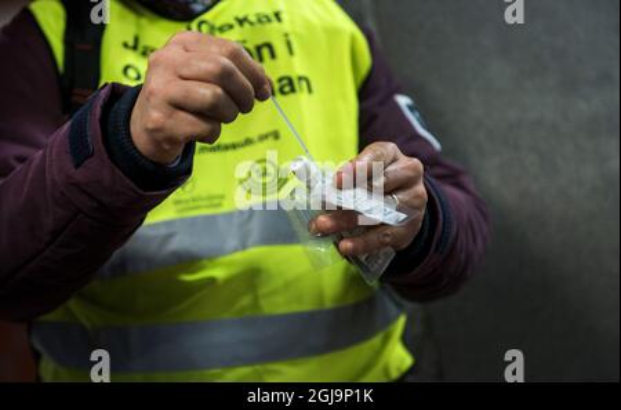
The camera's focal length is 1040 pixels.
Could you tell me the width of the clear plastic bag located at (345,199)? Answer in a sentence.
To grasp the clear plastic bag located at (345,199), the gripper must open about 8.1 cm.
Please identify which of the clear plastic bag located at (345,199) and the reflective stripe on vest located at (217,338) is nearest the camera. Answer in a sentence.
From the camera's viewpoint, the closer of the clear plastic bag located at (345,199) and the reflective stripe on vest located at (217,338) is the clear plastic bag.
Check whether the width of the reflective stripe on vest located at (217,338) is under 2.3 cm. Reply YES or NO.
NO
